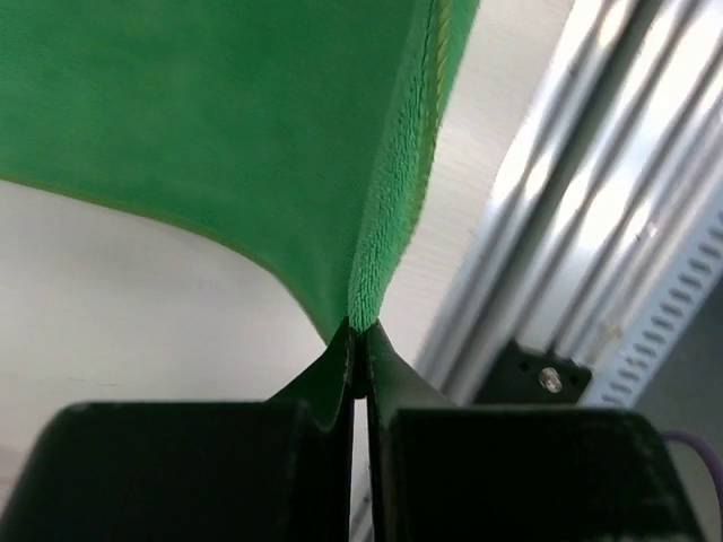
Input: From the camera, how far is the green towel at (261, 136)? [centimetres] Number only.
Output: 21.4
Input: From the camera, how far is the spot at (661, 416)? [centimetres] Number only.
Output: 32.9
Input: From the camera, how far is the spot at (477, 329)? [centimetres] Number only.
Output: 28.2
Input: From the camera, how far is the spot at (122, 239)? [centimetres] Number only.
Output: 22.8
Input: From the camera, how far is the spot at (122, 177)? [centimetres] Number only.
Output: 21.5
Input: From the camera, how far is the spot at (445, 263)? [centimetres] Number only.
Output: 26.2
